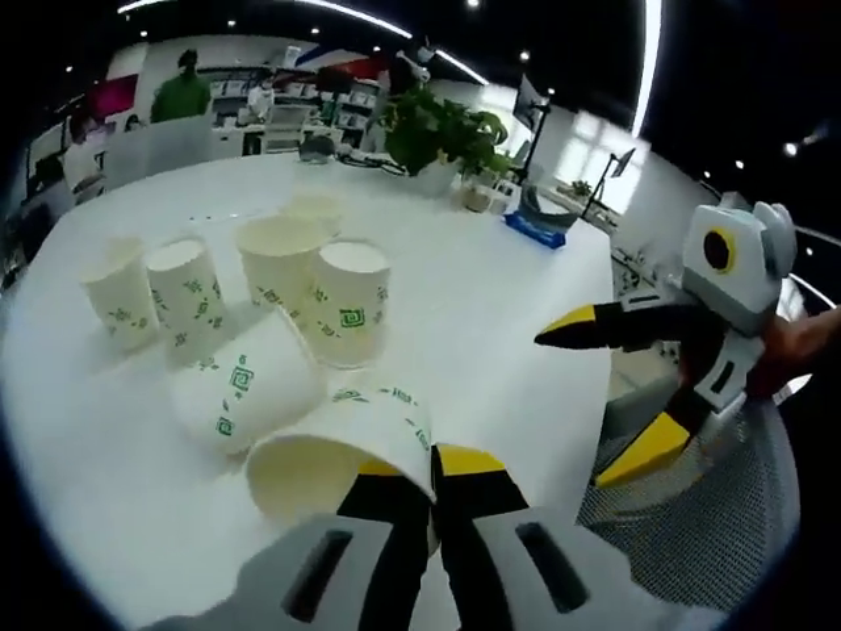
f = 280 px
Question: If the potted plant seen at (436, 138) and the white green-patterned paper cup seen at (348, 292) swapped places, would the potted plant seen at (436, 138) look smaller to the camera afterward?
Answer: No

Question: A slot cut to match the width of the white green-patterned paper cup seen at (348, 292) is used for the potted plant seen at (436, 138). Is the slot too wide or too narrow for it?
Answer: Too narrow

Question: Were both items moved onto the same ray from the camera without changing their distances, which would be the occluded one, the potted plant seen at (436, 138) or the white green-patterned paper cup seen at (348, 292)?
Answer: The potted plant

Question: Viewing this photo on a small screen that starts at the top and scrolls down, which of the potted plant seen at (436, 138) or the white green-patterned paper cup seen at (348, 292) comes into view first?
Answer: The potted plant

